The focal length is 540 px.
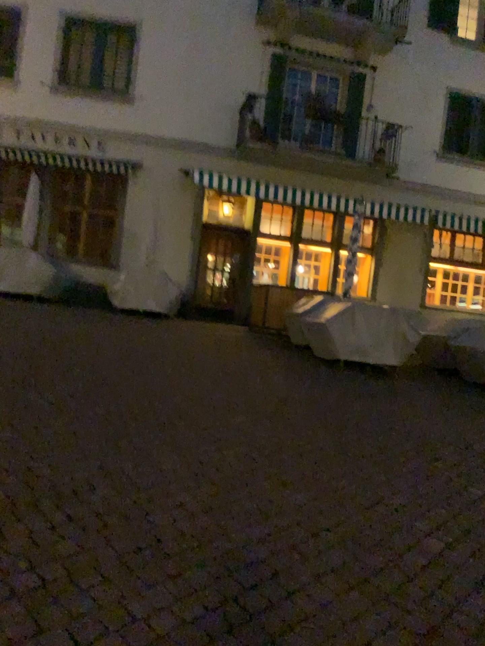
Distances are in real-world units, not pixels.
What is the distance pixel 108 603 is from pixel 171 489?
3.21 feet

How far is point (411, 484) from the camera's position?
10.9ft

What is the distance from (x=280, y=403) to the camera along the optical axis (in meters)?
4.83

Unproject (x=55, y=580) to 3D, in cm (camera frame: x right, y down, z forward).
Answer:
(-67, 95, 193)

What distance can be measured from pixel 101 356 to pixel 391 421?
270 centimetres

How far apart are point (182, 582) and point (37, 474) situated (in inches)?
44.0

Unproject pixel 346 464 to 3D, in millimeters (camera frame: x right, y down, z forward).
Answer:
(692, 983, 3559)

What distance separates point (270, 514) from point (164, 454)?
0.83 m

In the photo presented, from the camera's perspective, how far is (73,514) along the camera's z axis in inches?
95.0

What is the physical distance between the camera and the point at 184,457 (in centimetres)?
324

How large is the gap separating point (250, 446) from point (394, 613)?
5.63ft

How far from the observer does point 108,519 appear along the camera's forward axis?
241cm

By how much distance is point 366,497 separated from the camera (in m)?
3.04

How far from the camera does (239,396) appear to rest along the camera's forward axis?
4.75 meters

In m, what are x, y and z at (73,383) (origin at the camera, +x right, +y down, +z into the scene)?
(-1.28, 0.51, 4.08)

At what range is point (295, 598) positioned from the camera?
198 cm

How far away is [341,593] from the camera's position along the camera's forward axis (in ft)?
6.82
